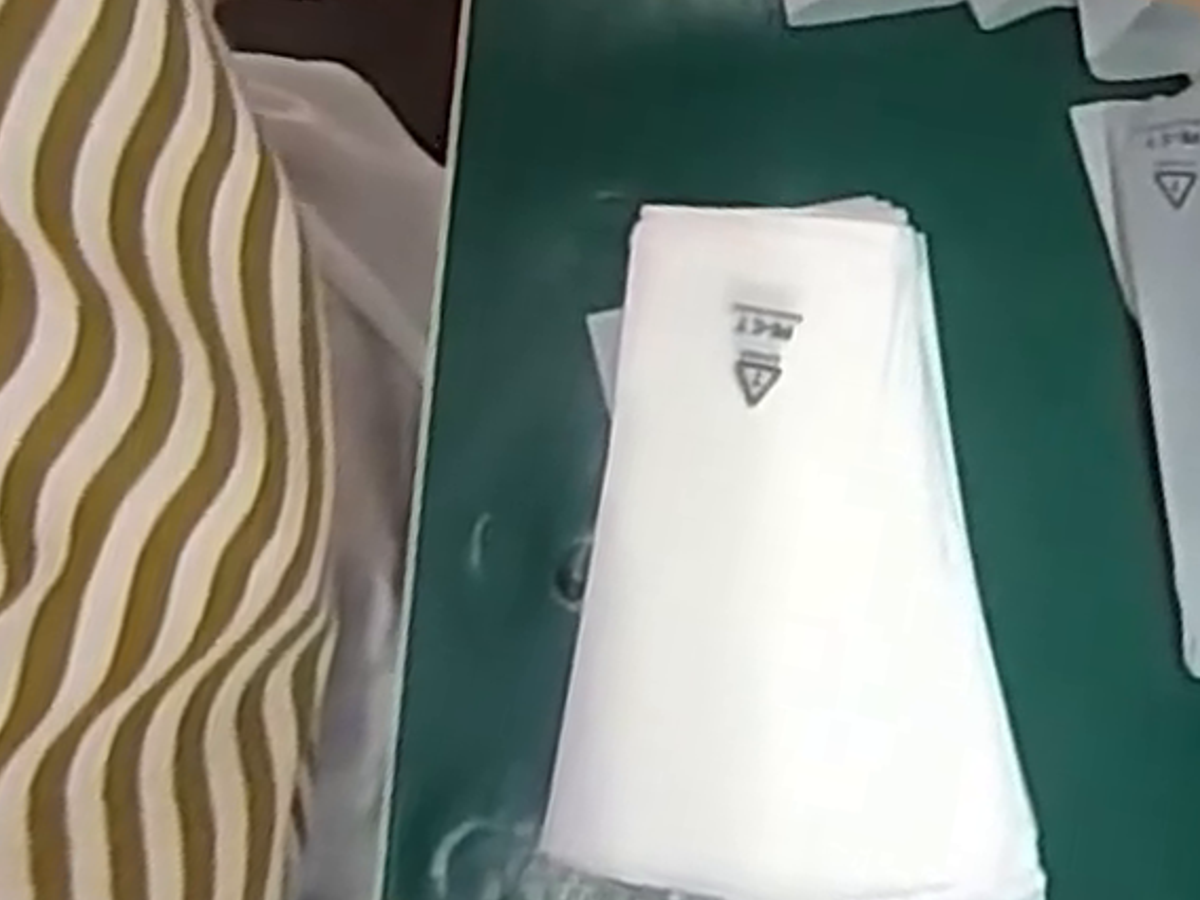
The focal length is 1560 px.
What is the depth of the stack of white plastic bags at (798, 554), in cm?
40.2
